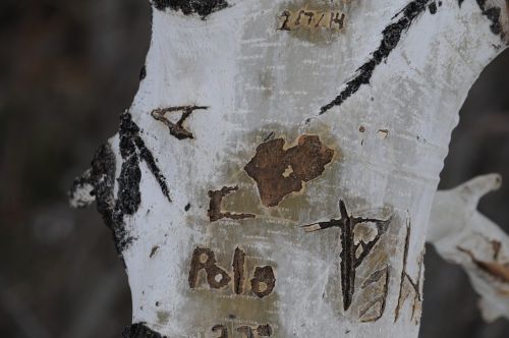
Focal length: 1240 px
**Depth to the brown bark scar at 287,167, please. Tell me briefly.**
35.2 inches or so.

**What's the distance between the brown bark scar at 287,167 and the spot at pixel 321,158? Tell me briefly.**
Looks like 1.0 inches.

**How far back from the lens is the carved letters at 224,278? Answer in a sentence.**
I'd say 35.1 inches.

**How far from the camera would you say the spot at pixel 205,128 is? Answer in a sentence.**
The depth is 35.7 inches.

